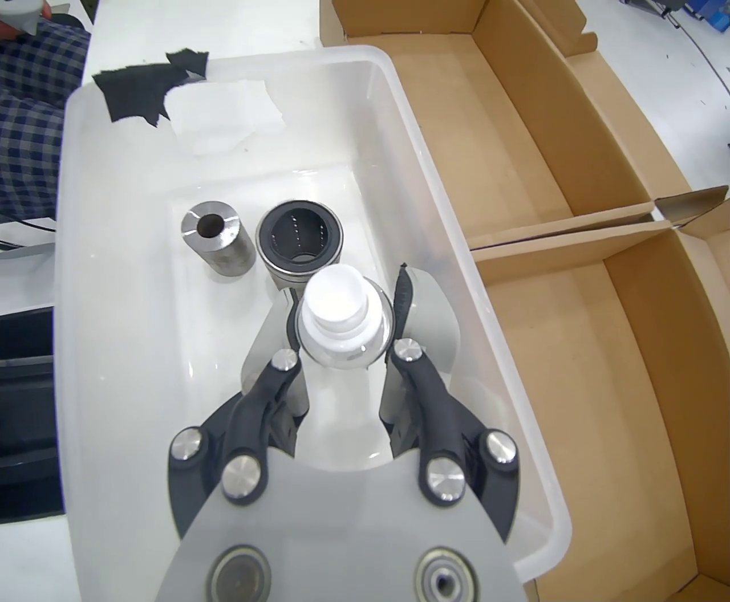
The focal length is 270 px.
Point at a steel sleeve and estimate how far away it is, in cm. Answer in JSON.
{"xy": [220, 239], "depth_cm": 17.5}
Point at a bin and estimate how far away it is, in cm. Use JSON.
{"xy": [433, 187], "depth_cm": 14.8}
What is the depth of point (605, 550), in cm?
18.6
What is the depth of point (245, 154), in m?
0.219
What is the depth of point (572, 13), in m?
0.327
